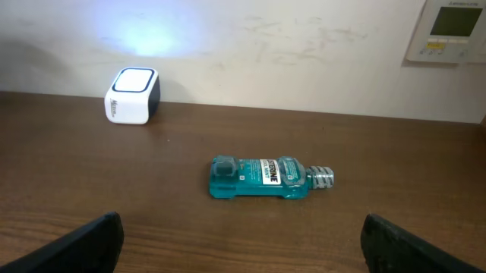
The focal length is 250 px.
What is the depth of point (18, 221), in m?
0.294
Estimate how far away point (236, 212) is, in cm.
32.1
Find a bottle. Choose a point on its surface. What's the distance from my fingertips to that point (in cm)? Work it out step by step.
Where the fingertips would meet: at (240, 225), depth: about 9.5 cm
Bottle: at (277, 177), depth: about 33.3 cm
Forward = object depth - fingertip depth = 33.3 - 9.5 = 23.8 cm
Right of the fingertips: about 5.0 cm
Down from the fingertips: about 2.2 cm
Distance = sqrt(forward^2 + right^2 + down^2) = sqrt(23.8^2 + 5.0^2 + 2.2^2) = 24.4 cm
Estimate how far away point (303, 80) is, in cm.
59.0
